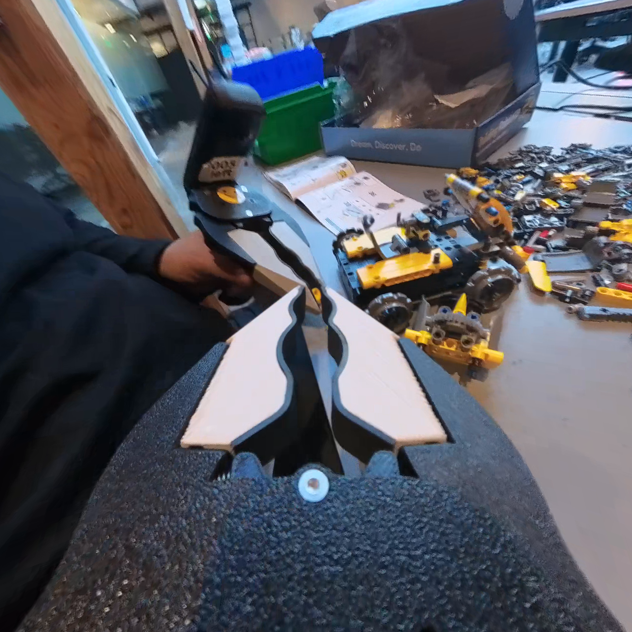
Of the pair the spot at pixel <144, 89> and the open instruction booklet at <342, 191>, the one farther out is the spot at pixel <144, 89>.
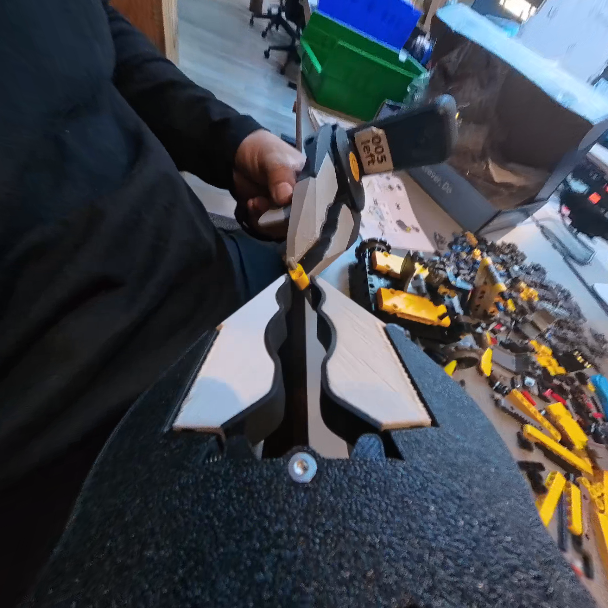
Of the pair the green crate at <348, 72> and the spot at pixel <566, 188>, the one farther out is the spot at pixel <566, 188>.
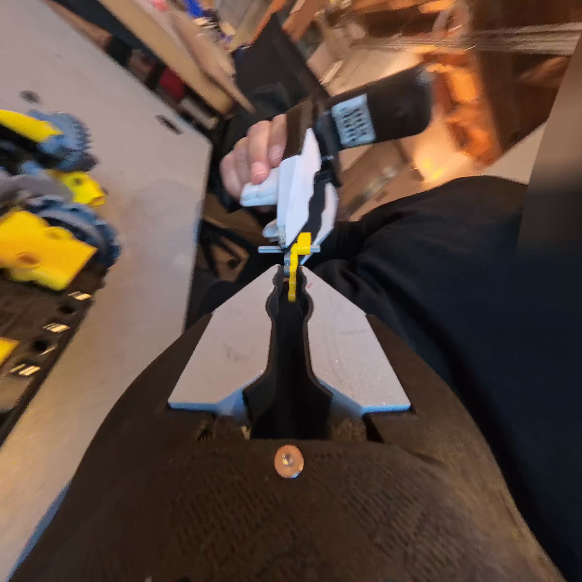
Of the pair the pale table at <142, 188> and the small yellow connector at <304, 242>, the one farther out is the pale table.
